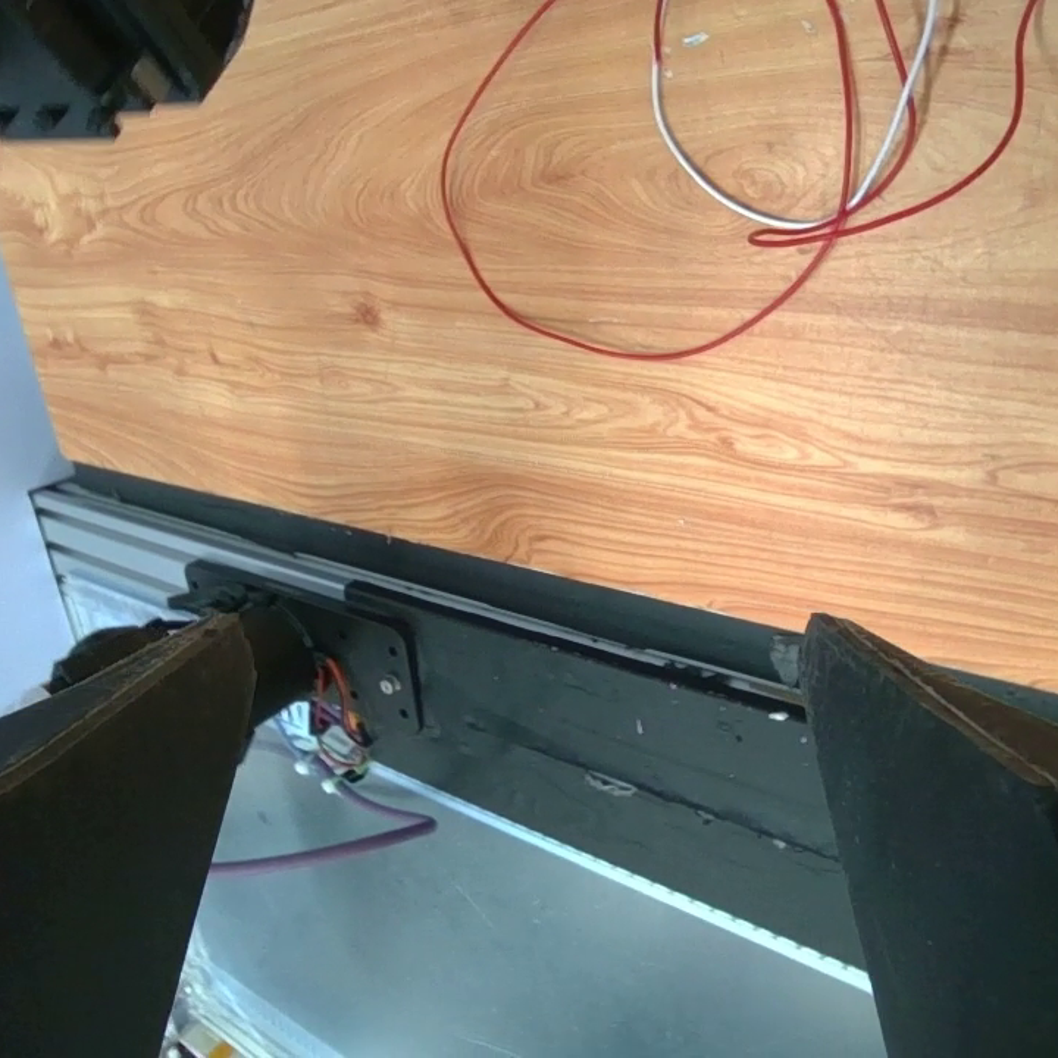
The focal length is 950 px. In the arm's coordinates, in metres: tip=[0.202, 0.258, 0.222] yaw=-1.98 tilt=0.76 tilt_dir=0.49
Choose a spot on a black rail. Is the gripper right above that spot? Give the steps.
Black rail: pixel (591, 685)
Spot straight below the gripper: (923, 351)
Offset right in the image ≈ -0.124 m
Offset up in the image ≈ -0.178 m
Image right, in the arm's axes = (cos(yaw), sin(yaw)) = (cos(-1.98), sin(-1.98)) = (-0.398, -0.917)
Image up, in the arm's axes = (-sin(yaw), cos(yaw)) = (0.917, -0.398)
Move = offset right × image right + offset up × image up = -0.124 × (-0.398, -0.917) + (-0.178) × (0.917, -0.398) = (-0.114, 0.185) m
Goal = tip + move = (0.202, 0.258) + (-0.114, 0.185) = (0.088, 0.443) m
Length of the move = √((-0.114)² + 0.185²) = 0.217 m
Lined up (within 0.02 m)? 0.217 ≥ 0.02, so no
